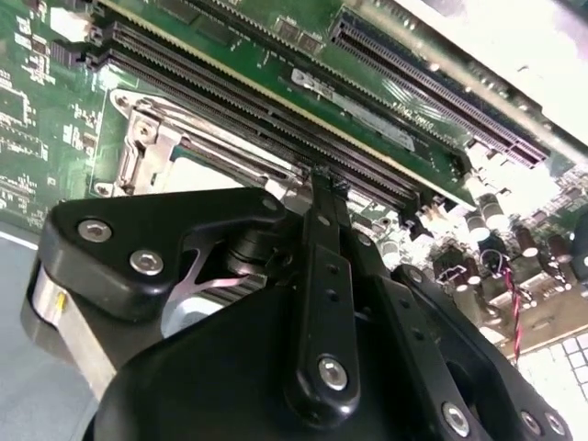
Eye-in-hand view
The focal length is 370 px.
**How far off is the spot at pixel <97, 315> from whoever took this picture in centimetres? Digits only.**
7

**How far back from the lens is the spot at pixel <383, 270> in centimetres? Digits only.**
11

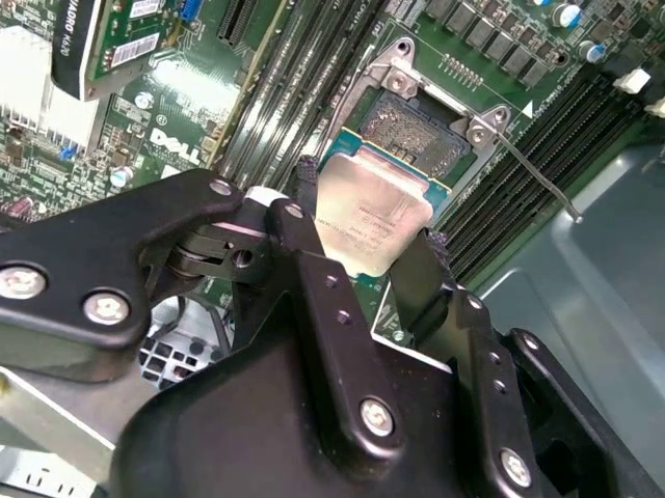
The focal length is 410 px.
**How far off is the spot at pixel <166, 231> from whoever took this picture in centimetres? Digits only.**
8

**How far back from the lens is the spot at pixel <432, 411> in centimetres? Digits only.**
8

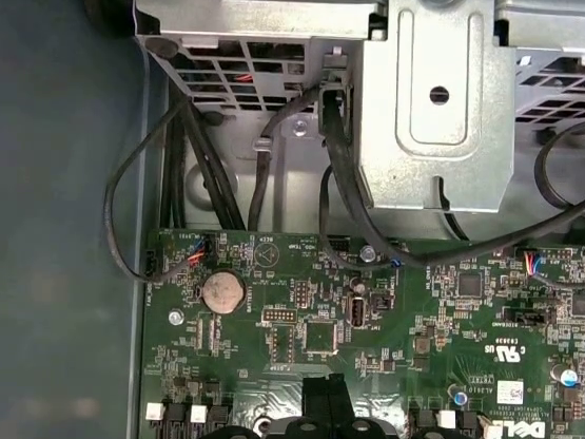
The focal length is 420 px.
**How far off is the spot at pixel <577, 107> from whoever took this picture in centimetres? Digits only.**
19

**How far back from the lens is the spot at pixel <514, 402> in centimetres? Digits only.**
20

